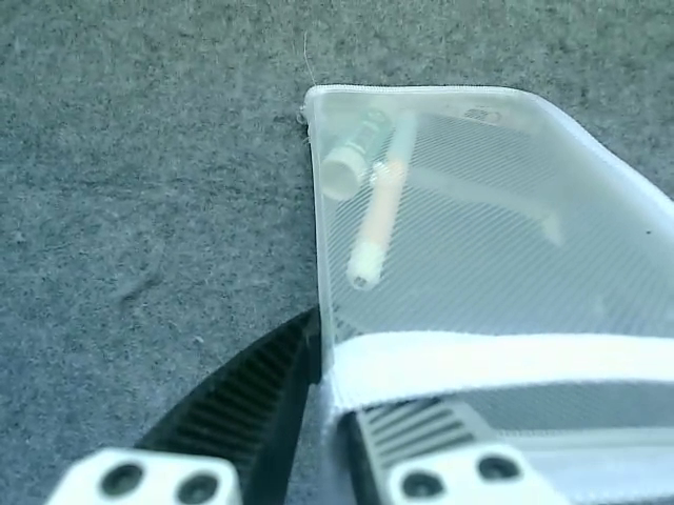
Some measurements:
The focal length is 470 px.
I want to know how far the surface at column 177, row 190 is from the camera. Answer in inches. 10.8 in.
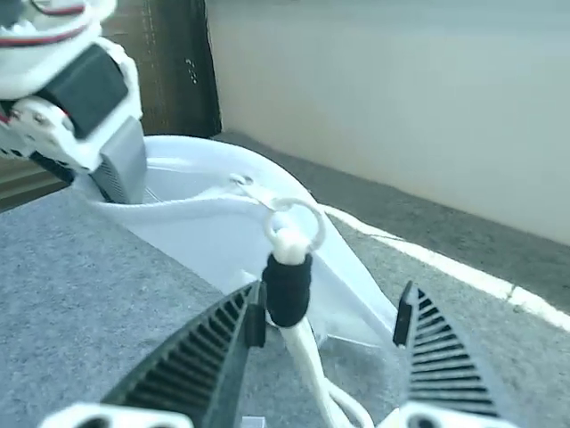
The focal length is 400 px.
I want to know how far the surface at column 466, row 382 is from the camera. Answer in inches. 3.3 in.
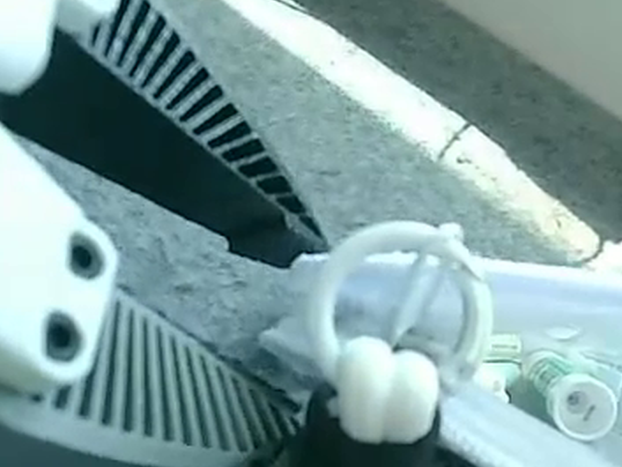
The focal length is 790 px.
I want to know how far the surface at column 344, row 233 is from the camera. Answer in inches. 14.0 in.
